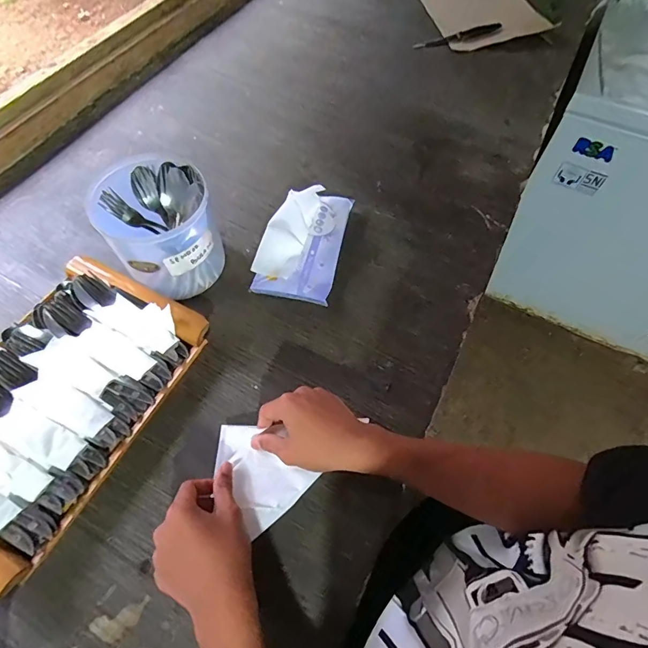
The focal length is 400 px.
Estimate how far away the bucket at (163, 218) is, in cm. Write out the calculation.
Opposite edges: (119, 164), (212, 285)
Actual size ≈ 20.5 cm
Size in pixels = sqrt((212 - 119)^2 + (285 - 164)^2) = 153 px
Distance = focal length * actual size / size in pixels = 400 * 20.5 / 153 = 53.6 cm
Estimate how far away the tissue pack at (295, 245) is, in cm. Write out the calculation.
Opposite edges: (318, 184), (287, 298)
Actual size ≈ 17.3 cm
Size in pixels = sqrt((318 - 287)^2 + (298 - 184)^2) = 118 px
Distance = focal length * actual size / size in pixels = 400 * 17.3 / 118 = 58.6 cm
